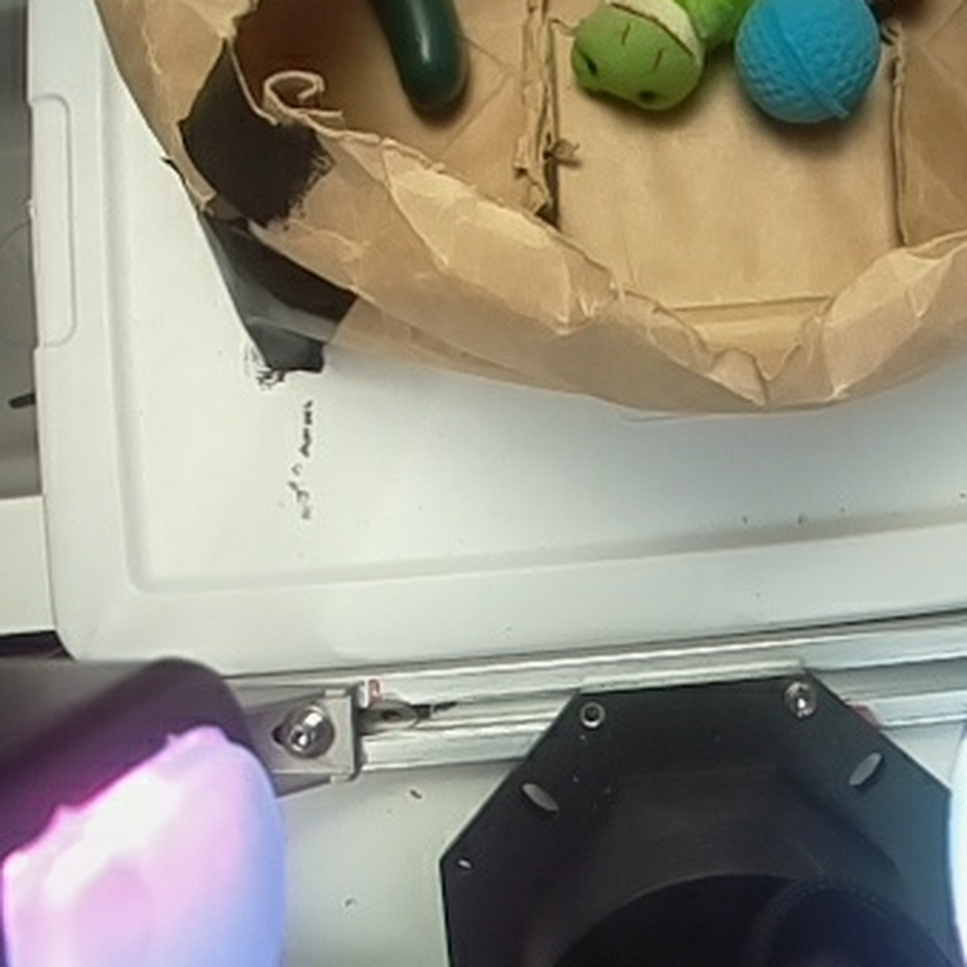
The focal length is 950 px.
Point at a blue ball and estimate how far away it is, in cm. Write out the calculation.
Location: (808, 44)
Edge pixels: (737, 51), (879, 51)
Apparent size = 879 − 737 = 142 px
Physical size ≈ 4.0 cm
Depth = focal length × physical size ÷ apparent size = 950 × 4.0 ÷ 142 = 26.8 cm
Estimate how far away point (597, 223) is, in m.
0.289
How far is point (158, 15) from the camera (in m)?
0.185
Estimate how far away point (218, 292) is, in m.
0.296
